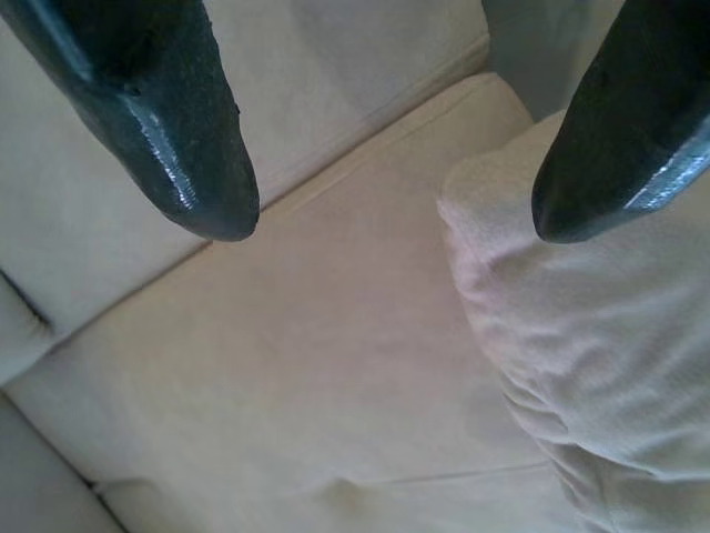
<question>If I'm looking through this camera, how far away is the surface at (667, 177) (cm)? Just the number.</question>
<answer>6.8</answer>
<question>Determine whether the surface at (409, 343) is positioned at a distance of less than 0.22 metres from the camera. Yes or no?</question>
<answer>No.</answer>
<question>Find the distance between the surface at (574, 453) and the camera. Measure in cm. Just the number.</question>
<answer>19.6</answer>
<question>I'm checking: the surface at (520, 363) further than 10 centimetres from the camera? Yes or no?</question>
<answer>Yes.</answer>
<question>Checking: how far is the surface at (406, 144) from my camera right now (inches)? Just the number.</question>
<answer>12.9</answer>
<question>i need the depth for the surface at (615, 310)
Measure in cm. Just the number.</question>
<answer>15.7</answer>
